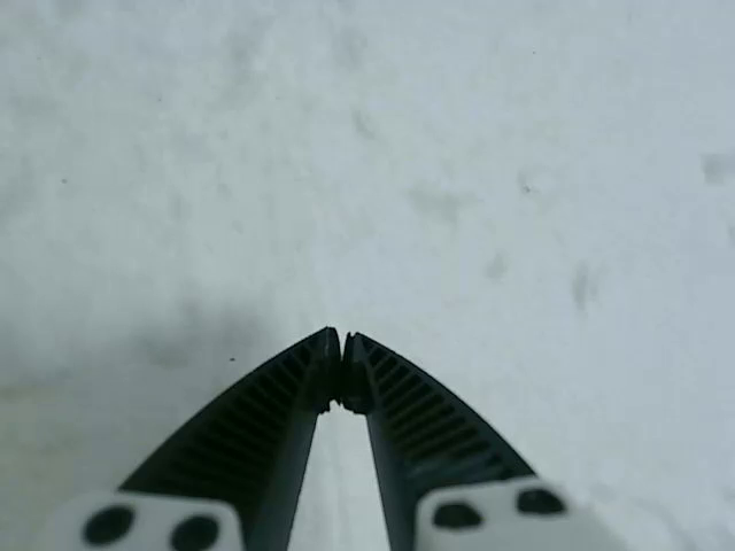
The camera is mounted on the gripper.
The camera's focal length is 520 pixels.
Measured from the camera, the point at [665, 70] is 190 millimetres away.
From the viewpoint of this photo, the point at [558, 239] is 164 millimetres away.
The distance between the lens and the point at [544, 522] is 74 millimetres.
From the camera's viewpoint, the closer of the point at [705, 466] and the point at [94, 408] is the point at [94, 408].
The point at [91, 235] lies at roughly 122 millimetres from the camera.
